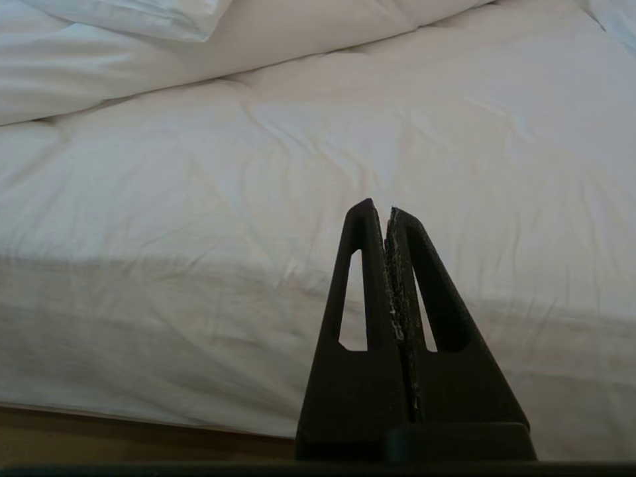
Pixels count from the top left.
point <260, 301> camera depth	33.9 cm
real distance point <517, 250> to point <396, 38>	43.9 cm
point <154, 222> → point <578, 102> length	45.5 cm
distant one of point <154, 222>, point <396, 38>	Point <396, 38>
direct distance point <260, 301>–point <156, 228>	10.2 cm
point <578, 102> camera depth	45.7 cm
point <275, 358> z distance from camera	35.8 cm
measured depth of point <517, 250>	31.2 cm
